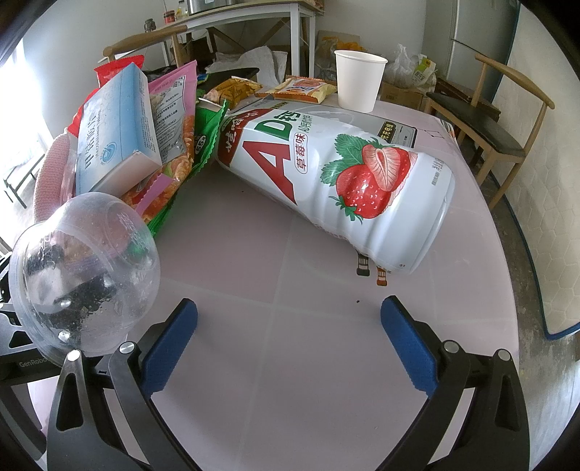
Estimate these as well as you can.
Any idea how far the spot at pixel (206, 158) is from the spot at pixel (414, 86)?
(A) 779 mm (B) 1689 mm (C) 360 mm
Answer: B
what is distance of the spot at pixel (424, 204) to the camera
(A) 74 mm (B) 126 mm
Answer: A
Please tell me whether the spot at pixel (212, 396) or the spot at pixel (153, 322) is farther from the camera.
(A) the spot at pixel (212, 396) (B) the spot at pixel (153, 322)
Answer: B
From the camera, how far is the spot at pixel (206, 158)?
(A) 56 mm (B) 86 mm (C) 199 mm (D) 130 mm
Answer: D
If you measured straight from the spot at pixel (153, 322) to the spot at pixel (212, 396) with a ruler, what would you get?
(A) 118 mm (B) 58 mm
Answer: B
